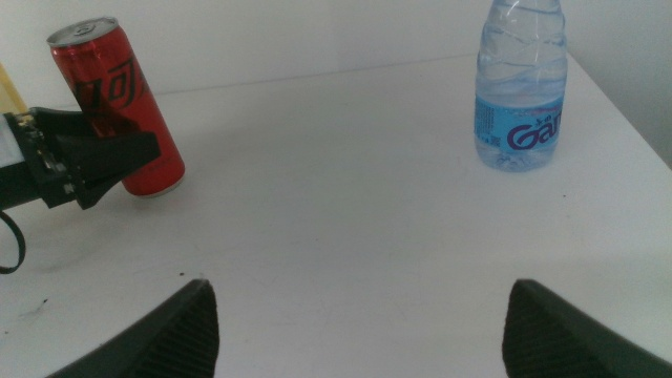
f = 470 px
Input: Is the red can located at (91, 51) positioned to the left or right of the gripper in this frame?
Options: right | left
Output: left
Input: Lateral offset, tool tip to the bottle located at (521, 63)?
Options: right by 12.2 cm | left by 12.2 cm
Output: right by 12.2 cm
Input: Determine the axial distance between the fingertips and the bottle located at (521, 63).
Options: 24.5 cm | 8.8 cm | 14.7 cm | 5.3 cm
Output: 24.5 cm
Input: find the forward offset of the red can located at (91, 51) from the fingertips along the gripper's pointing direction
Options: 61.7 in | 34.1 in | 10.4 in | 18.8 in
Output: 10.4 in
